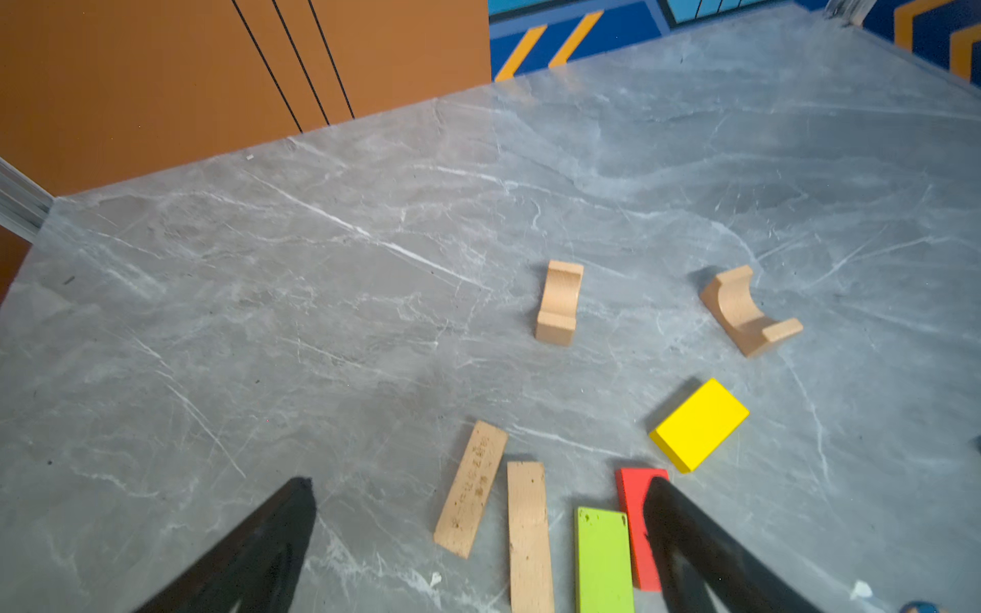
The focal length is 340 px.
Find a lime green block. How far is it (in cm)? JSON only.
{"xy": [604, 580], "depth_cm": 19.9}
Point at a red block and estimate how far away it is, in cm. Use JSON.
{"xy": [631, 477], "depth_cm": 22.3}
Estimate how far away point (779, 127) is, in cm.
40.0
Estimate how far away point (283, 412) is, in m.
0.280
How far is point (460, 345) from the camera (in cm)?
29.6
